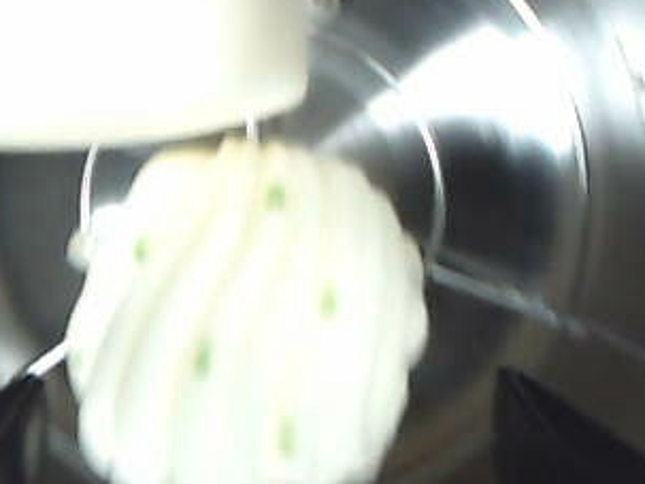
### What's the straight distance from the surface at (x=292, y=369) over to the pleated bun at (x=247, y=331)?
0.3 in

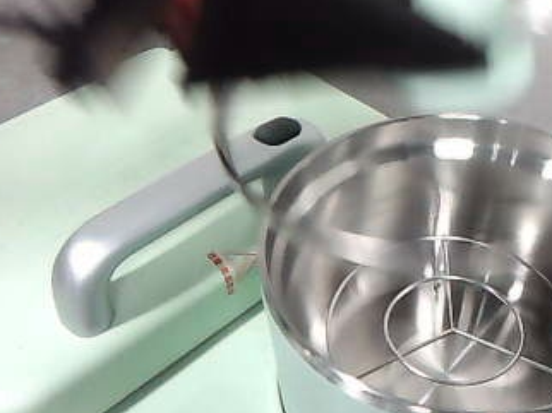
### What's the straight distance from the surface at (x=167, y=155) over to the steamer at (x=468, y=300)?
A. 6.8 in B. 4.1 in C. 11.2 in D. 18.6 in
A

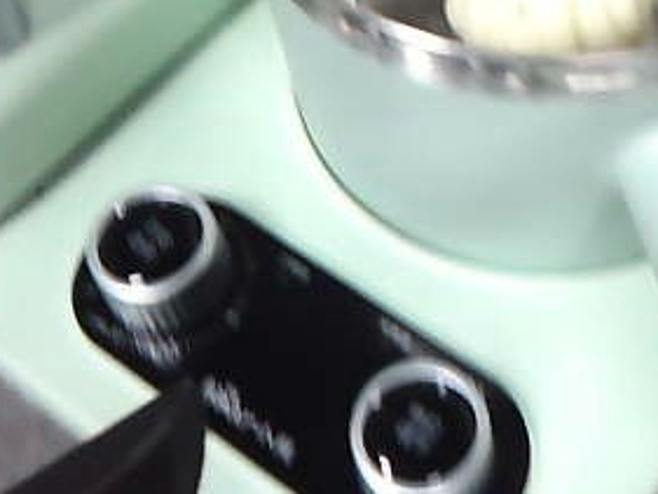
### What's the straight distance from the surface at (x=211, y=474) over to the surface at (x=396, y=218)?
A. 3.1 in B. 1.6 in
A

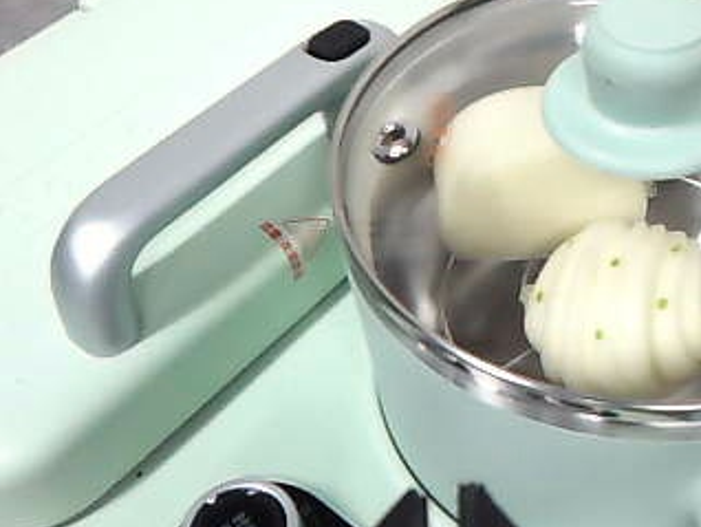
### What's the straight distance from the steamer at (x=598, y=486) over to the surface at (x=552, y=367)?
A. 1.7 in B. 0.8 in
A

